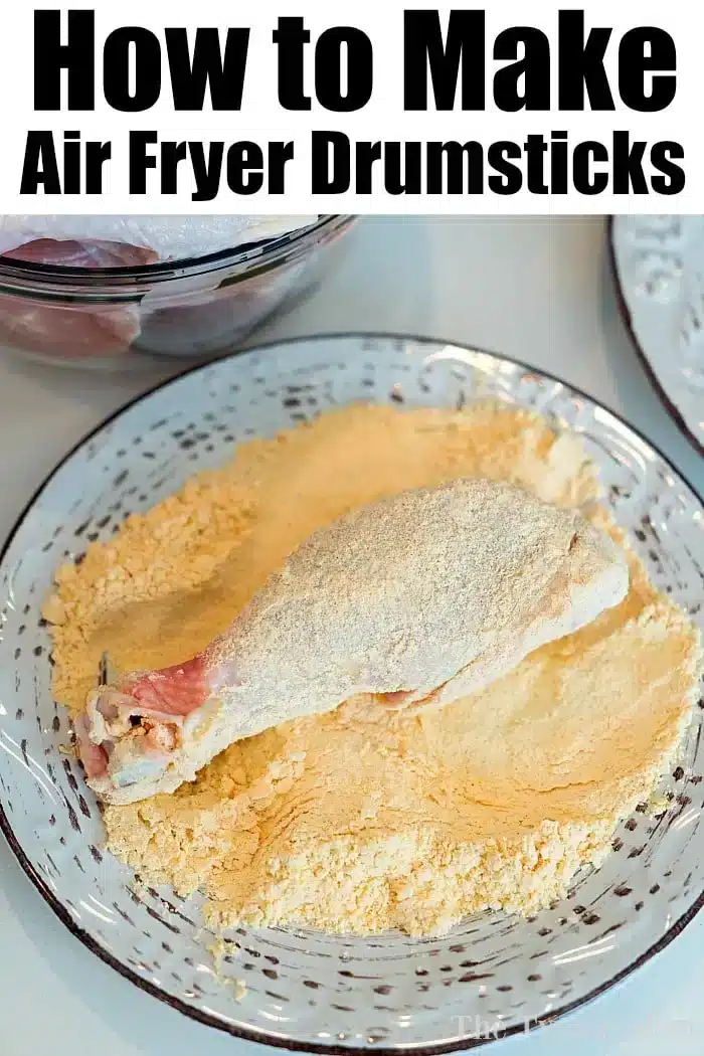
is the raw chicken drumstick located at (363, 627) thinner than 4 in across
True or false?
True
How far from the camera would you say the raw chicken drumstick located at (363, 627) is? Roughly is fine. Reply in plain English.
From the look of it, the raw chicken drumstick located at (363, 627) is 14 in from the camera.
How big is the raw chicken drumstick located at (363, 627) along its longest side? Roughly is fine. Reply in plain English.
At full length, the raw chicken drumstick located at (363, 627) measures close to 5 in.
